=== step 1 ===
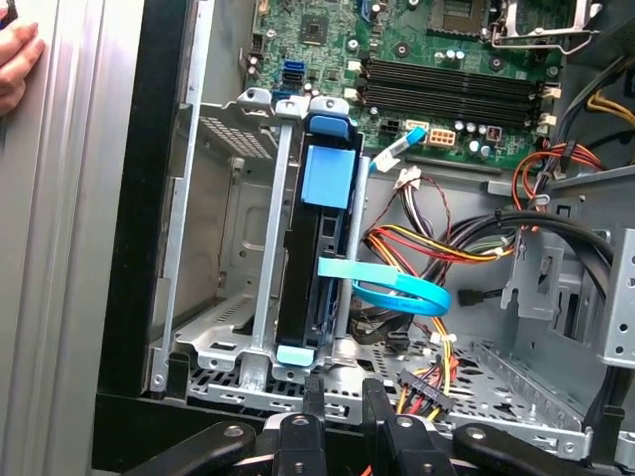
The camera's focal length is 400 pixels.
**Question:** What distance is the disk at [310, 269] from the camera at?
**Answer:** about 18.3 cm

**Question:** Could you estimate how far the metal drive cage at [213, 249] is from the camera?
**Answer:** about 30.4 cm

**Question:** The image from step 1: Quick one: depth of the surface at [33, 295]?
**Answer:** about 34.8 cm

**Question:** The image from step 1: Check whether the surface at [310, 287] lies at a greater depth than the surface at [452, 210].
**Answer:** no

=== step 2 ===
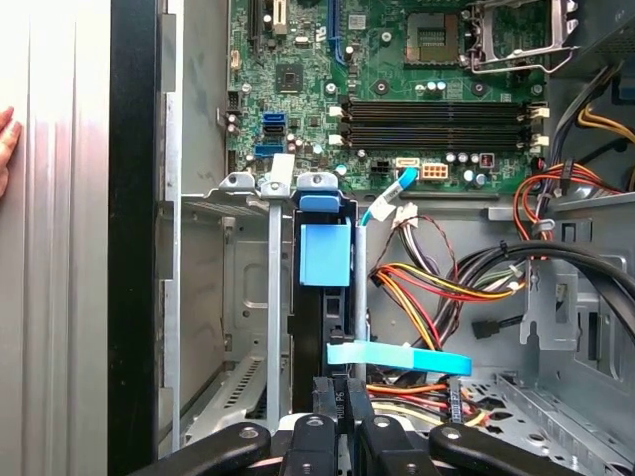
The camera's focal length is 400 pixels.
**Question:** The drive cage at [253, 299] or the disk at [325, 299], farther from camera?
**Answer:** the drive cage

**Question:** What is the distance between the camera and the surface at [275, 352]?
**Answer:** about 17.1 cm

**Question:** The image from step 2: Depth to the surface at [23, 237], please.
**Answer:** about 33.5 cm

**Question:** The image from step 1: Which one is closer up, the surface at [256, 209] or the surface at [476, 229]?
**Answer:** the surface at [476, 229]

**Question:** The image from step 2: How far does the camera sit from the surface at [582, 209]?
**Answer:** about 25.3 cm

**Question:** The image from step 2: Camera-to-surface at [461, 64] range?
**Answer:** about 30.1 cm

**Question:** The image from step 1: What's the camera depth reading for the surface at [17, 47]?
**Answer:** about 32.0 cm

